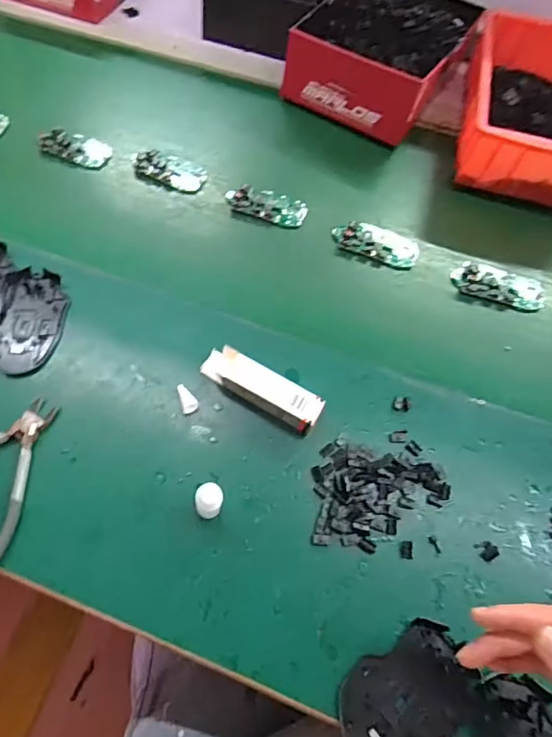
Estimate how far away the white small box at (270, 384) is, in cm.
46.2
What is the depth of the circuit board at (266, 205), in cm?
59.5
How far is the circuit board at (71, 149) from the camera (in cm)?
63.0
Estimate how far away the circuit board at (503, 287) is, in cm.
54.8
